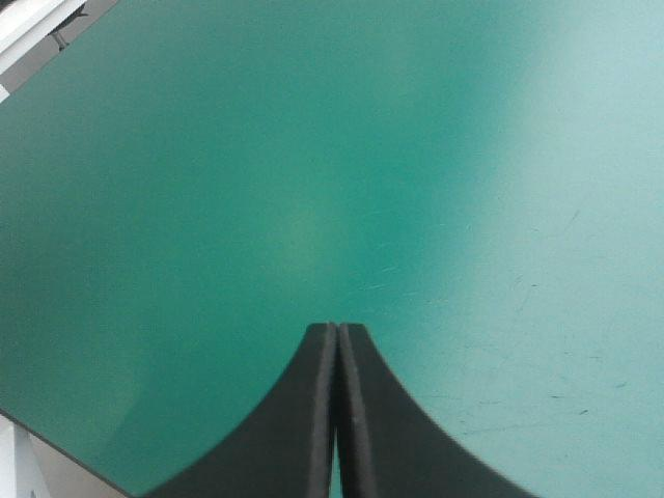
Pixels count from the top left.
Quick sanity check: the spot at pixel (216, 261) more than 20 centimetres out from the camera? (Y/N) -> Y
